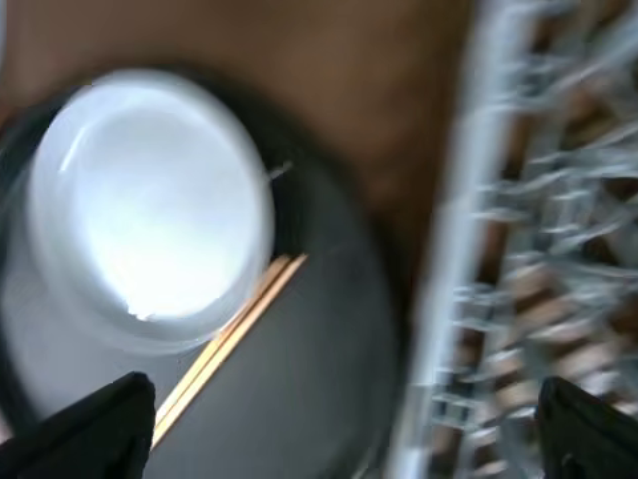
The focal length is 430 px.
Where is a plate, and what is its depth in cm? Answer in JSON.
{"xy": [149, 213], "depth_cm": 31.8}
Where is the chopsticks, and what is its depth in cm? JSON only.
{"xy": [221, 346], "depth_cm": 32.0}
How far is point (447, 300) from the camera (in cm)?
17.8
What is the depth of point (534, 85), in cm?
23.9
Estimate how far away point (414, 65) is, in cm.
26.3
